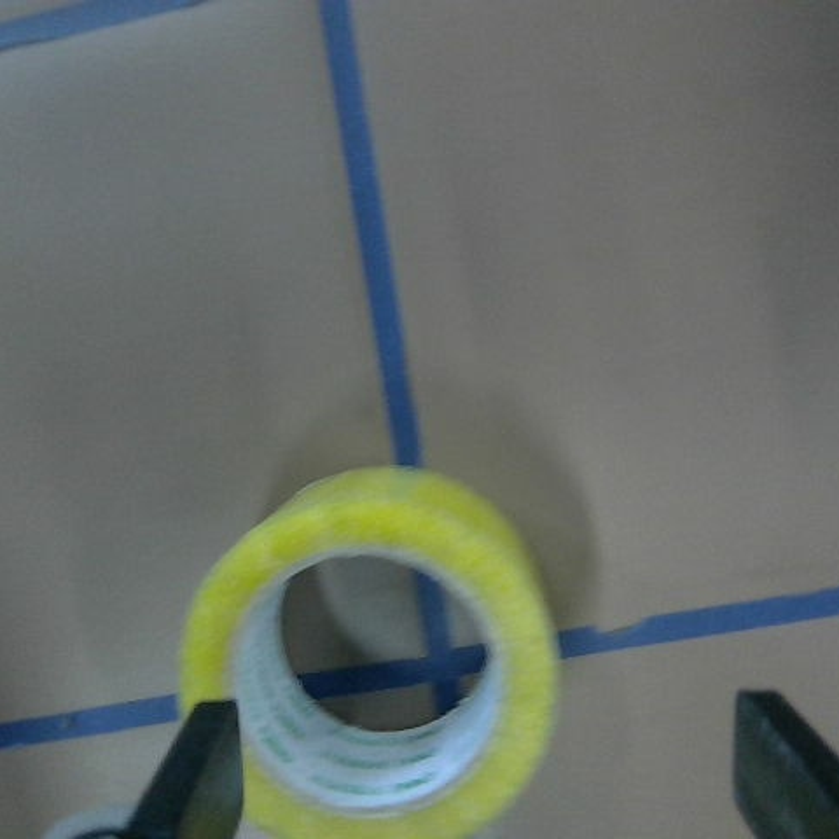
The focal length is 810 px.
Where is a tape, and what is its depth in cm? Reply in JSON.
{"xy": [325, 778], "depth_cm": 25.6}
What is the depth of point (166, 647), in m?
0.291
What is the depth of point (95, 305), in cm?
27.8
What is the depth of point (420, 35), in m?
0.259
